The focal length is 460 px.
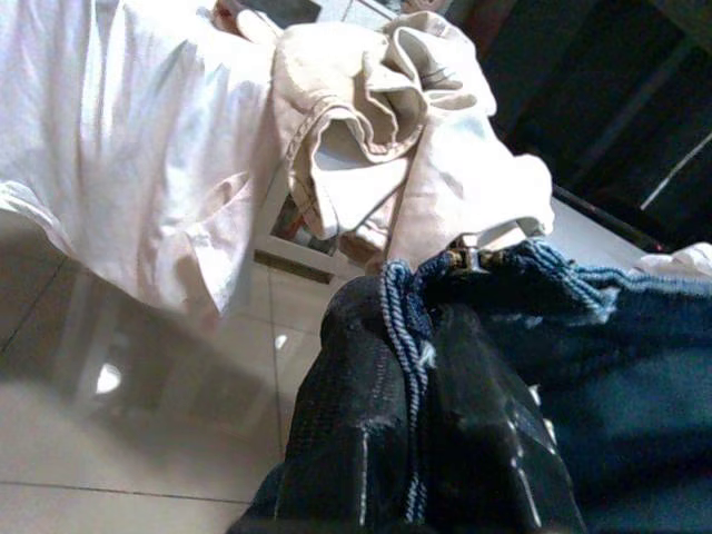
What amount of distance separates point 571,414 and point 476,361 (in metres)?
0.062

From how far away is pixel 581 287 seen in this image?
0.251 feet

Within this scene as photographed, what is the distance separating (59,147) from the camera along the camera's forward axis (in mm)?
435

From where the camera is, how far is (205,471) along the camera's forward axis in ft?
2.877

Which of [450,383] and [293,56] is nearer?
[450,383]

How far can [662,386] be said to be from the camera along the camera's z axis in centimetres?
10.4

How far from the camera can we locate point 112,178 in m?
0.433

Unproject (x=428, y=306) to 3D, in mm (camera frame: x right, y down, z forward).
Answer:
(12, 7, 76)

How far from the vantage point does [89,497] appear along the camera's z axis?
745mm

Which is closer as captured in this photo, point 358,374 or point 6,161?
point 358,374

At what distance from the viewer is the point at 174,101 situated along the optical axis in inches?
15.67

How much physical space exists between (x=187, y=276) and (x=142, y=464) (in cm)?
58.9

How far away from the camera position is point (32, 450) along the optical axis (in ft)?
2.511

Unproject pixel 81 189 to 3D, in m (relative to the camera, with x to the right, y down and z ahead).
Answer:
(-0.275, -0.077, 0.447)

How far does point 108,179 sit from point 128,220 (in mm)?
43

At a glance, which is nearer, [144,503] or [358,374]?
[358,374]

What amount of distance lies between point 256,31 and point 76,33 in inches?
6.52

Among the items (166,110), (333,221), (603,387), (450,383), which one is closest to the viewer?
(450,383)

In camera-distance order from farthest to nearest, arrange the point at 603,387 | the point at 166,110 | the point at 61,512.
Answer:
the point at 61,512, the point at 166,110, the point at 603,387

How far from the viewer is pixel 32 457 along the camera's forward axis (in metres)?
0.755

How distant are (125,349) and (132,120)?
75.3cm

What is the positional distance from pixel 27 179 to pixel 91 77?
0.130 metres

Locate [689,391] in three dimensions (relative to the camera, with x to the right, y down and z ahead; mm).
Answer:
(76, 28, 103)
